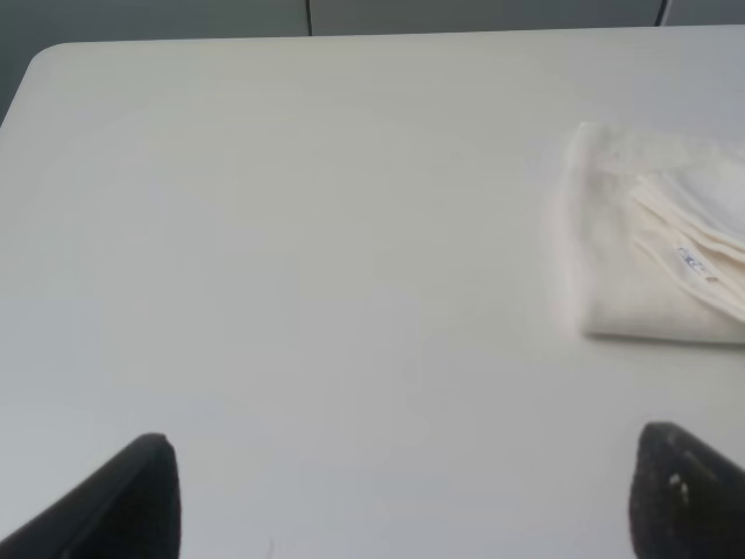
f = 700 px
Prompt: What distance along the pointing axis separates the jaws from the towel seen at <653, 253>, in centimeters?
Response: Still 33.8 centimeters.

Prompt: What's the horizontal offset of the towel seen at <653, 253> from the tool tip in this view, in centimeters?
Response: Just about 18.1 centimeters right.

